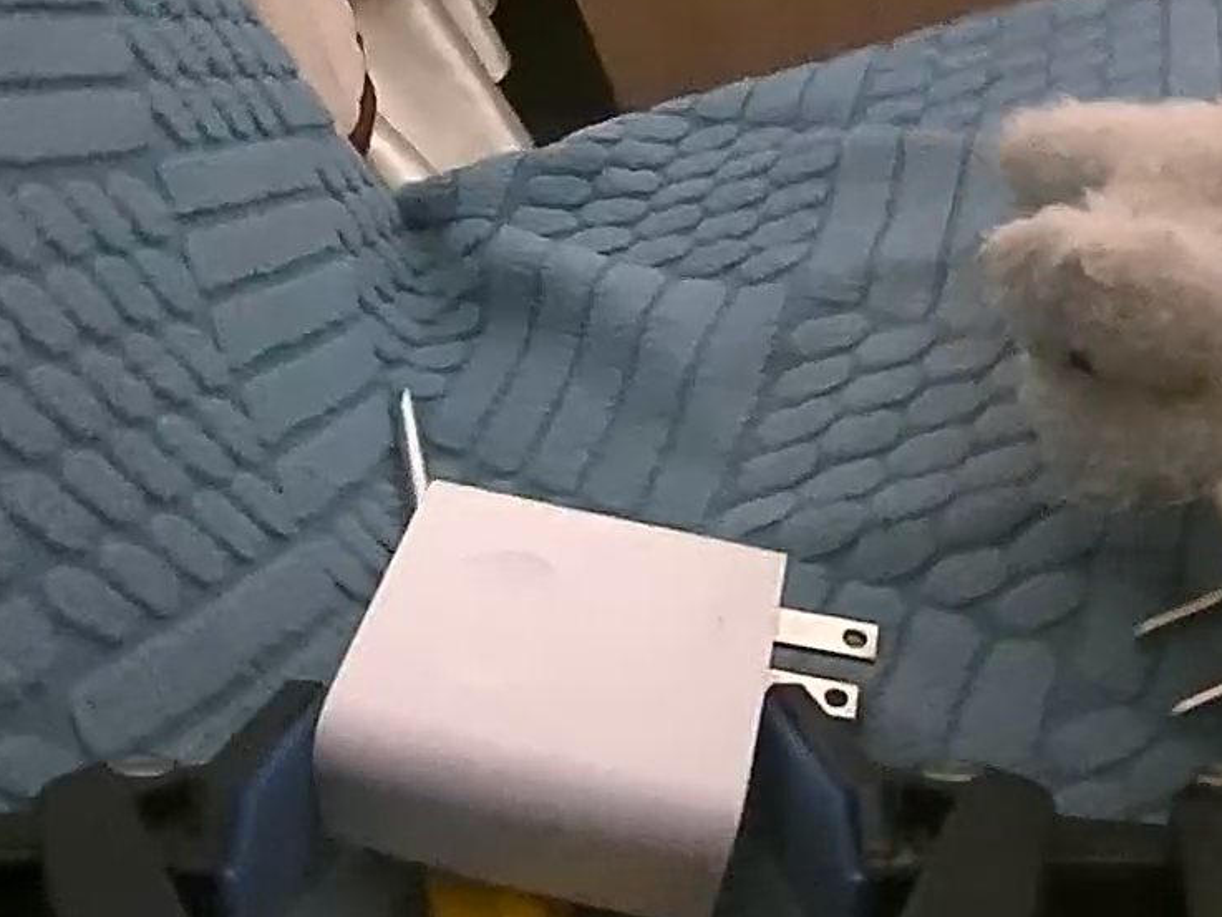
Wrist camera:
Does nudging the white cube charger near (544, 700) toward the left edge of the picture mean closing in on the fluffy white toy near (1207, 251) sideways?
no
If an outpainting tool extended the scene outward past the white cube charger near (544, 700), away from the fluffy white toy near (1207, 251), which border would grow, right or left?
left
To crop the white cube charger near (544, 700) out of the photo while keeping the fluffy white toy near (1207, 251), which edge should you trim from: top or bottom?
bottom
